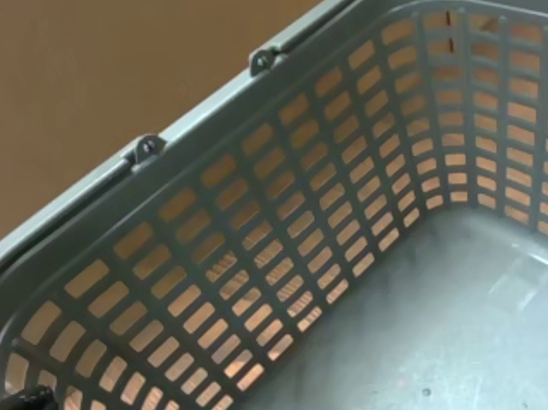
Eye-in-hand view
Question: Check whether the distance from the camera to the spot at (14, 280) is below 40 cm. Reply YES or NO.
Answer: YES.

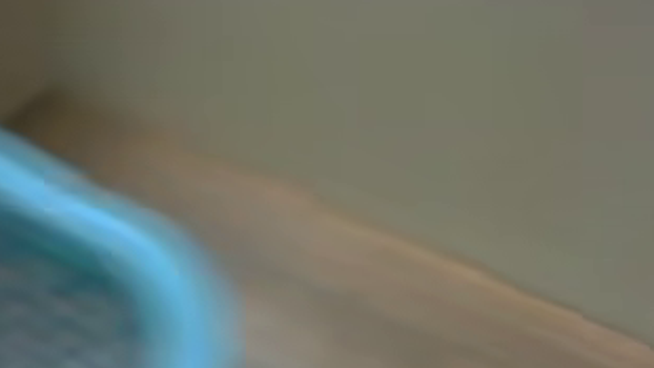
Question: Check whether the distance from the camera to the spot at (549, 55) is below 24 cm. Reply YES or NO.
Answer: NO.

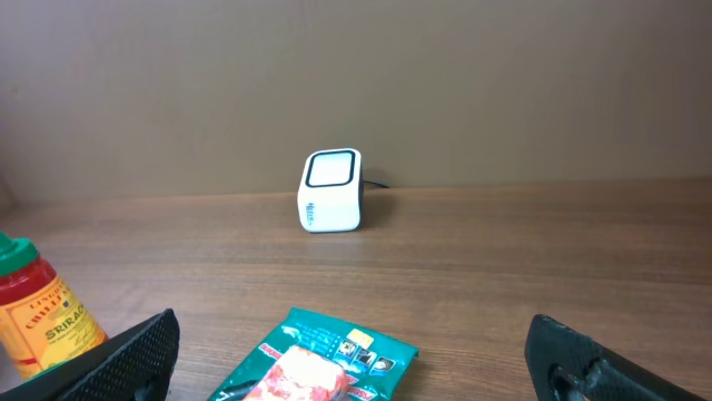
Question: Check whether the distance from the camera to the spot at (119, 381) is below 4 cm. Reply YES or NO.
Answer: NO.

